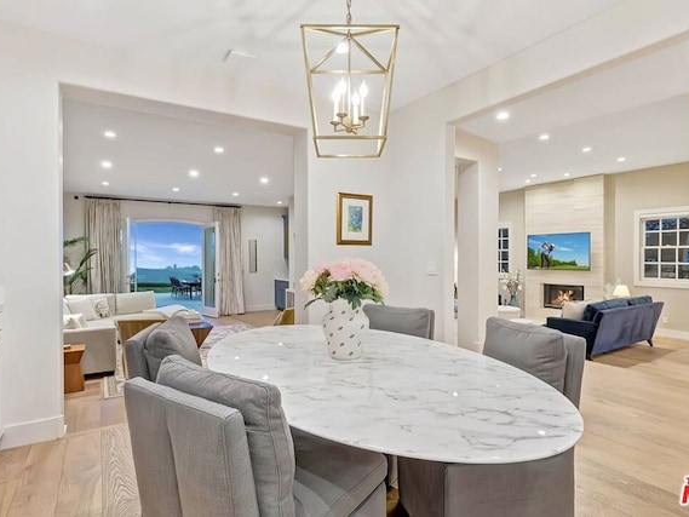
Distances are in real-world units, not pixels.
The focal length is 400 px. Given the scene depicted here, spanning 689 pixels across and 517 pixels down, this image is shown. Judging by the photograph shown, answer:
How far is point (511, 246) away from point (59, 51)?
8.41 metres

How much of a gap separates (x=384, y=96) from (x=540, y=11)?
1.22 meters

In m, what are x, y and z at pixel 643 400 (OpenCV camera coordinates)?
(2.61, 1.24, 3.48)

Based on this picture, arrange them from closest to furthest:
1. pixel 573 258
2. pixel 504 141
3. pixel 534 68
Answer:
pixel 534 68 → pixel 504 141 → pixel 573 258

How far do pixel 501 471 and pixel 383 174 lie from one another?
310 cm

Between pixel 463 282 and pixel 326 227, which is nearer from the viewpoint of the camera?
pixel 326 227

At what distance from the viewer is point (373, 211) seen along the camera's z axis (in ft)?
12.9

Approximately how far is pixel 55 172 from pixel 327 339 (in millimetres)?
2175

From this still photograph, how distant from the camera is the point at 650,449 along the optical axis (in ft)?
8.36

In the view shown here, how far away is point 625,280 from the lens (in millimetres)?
7127

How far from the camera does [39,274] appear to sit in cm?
260

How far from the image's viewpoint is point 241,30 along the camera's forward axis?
2.57 meters

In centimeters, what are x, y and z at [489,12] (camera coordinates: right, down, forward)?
(85, -143, 234)

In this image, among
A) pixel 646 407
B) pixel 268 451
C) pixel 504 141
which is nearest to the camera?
pixel 268 451

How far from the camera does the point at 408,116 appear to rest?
12.6ft

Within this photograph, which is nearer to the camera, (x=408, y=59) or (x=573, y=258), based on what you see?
(x=408, y=59)

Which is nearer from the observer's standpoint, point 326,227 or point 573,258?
point 326,227

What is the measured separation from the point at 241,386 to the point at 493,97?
289 centimetres

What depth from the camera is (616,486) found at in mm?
2132

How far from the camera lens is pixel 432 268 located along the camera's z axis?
356 cm

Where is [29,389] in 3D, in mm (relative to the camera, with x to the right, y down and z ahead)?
(-1991, 829, 2596)

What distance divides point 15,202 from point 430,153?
120 inches

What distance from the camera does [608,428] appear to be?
289cm
